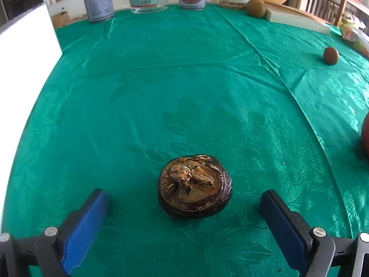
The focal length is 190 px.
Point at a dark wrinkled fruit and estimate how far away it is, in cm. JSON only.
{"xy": [194, 186], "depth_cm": 9.3}
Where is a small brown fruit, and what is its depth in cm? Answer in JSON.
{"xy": [331, 55], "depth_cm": 21.3}
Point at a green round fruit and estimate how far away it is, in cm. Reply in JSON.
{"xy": [256, 8], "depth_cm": 31.5}
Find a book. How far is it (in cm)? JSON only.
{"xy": [297, 20], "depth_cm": 31.9}
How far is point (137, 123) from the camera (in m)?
0.151
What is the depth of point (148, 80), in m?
0.186
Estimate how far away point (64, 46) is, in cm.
26.8
